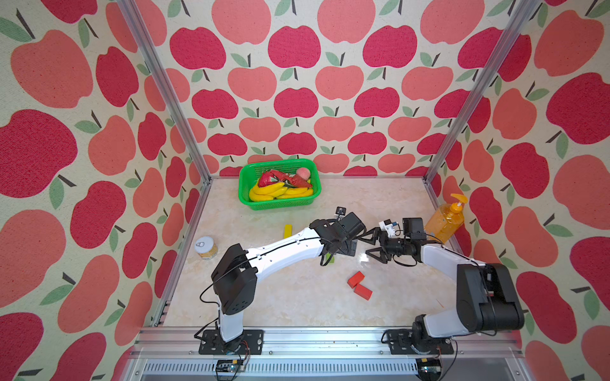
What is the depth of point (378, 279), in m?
0.891
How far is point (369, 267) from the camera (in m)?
0.932
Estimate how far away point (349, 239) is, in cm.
64.8
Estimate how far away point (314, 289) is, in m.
0.871
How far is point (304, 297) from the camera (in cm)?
85.1
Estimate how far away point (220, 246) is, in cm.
98.1
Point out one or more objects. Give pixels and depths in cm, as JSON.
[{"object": "pink peach", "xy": [304, 172], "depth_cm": 115.6}, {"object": "yellow banana bunch", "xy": [272, 191], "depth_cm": 106.4}, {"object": "small tin can", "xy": [205, 246], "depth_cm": 91.8}, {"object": "aluminium front rail", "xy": [485, 358], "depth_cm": 78.1}, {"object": "red snack bag", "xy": [274, 177], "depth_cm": 110.0}, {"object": "green plastic basket", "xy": [250, 171], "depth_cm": 115.3}]
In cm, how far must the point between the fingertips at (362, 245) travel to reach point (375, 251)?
6.2
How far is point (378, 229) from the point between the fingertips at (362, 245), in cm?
10.5
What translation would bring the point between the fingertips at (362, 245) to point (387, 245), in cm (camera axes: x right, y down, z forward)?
6.8, -1.3, -8.0
